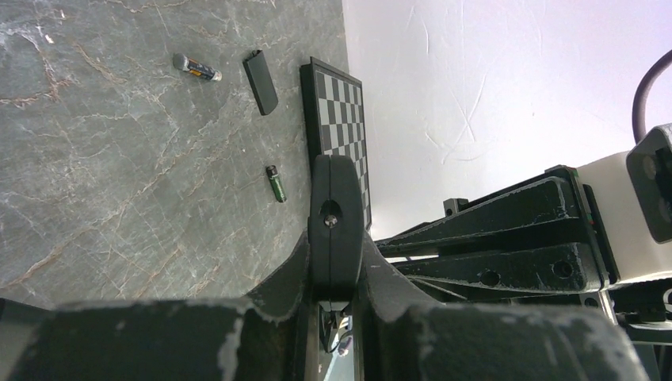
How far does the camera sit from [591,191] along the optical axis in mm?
168

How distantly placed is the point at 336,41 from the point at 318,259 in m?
0.62

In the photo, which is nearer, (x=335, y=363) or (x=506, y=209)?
(x=506, y=209)

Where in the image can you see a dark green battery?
(276, 183)

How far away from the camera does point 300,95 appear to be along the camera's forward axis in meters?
0.45

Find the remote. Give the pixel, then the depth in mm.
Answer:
(261, 83), 341 mm

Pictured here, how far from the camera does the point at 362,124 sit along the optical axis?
0.73 meters

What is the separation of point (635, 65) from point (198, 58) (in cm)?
76.4

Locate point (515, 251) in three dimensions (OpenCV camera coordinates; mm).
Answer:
(88, 30, 172)

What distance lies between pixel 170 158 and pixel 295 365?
0.672 ft

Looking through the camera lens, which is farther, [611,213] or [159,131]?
[159,131]

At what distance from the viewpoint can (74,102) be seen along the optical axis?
6.55 inches

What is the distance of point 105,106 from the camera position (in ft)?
0.60

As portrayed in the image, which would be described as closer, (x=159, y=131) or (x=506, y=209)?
(x=506, y=209)

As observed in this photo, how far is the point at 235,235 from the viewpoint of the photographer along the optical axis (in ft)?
0.97

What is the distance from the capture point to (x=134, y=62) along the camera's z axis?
201 millimetres

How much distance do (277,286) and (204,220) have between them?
19.2cm

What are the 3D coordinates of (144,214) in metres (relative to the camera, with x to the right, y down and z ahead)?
(-0.118, 0.014, 0.204)

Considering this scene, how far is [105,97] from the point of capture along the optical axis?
0.18 metres
